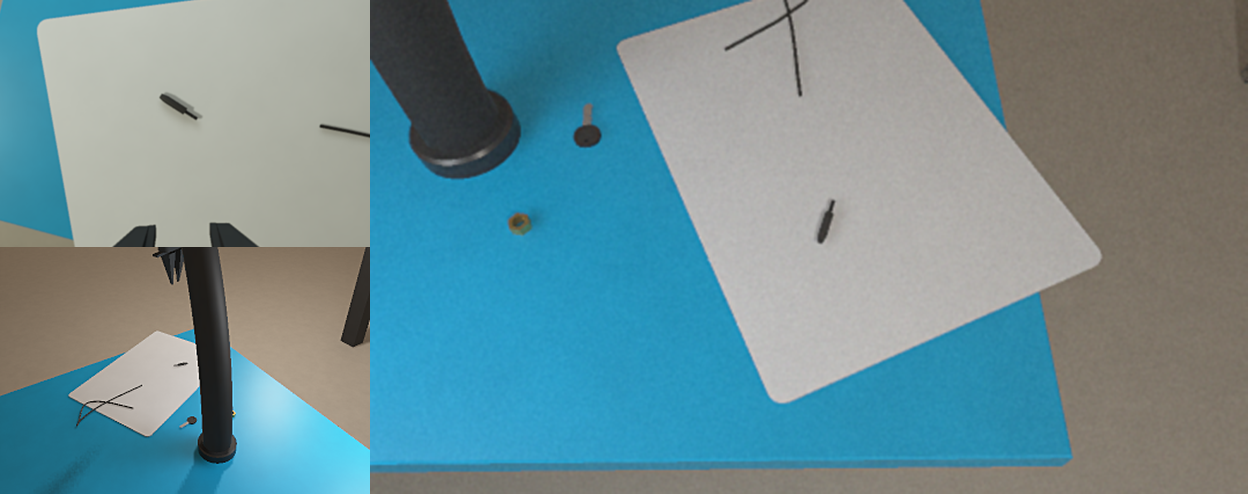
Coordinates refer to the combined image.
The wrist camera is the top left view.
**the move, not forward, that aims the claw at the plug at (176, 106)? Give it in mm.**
left 5 millimeters / up 2 millimeters

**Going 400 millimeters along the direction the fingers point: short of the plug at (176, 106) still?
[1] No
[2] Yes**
[1]

